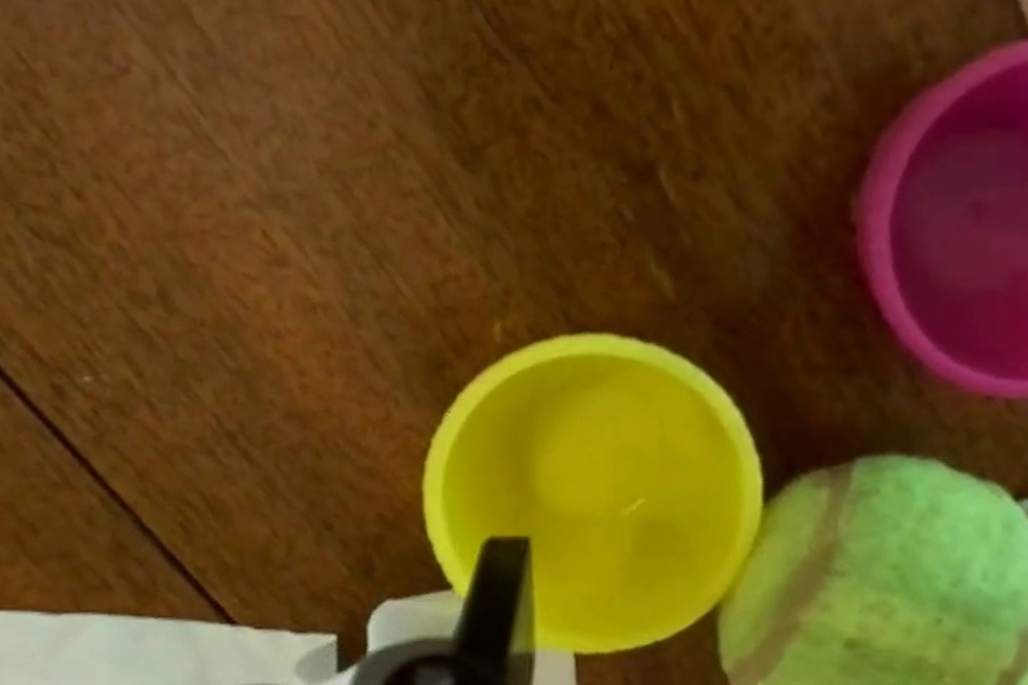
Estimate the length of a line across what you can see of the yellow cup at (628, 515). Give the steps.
Physical size ≈ 6.0 cm
Opposite edges: (456, 396), (730, 585)
Apparent size = √((730 - 456)² + (585 - 396)²) = 333 px
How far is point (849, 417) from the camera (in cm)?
21.6
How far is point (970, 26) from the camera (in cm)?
19.3
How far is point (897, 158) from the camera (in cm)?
16.7
